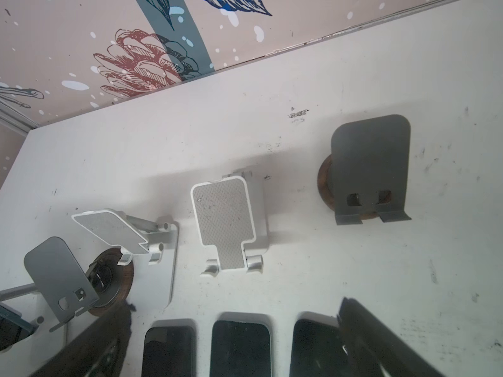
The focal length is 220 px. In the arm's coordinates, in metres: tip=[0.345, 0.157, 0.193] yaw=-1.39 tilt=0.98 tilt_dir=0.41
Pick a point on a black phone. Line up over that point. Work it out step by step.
Black phone: at (169, 354)
Spot straight below the gripper: (286, 306)
Gap right in the image ~ -0.146 m
Gap up in the image ~ -0.047 m
Image right, in the arm's axes = (cos(yaw), sin(yaw)) = (cos(-1.39), sin(-1.39)) = (0.180, -0.984)
Image up, in the arm's axes = (-sin(yaw), cos(yaw)) = (0.984, 0.180)
Move = gap right * image right + gap up * image up = -0.146 * (0.180, -0.984) + (-0.047) * (0.984, 0.180) = (-0.073, 0.135) m
Target = tip + move = (0.345, 0.157) + (-0.073, 0.135) = (0.272, 0.292) m
Length of the move = sqrt((-0.073)**2 + 0.135**2) = 0.153 m
Lined up before moving (within 0.02 m)? 0.153 >= 0.02, so no
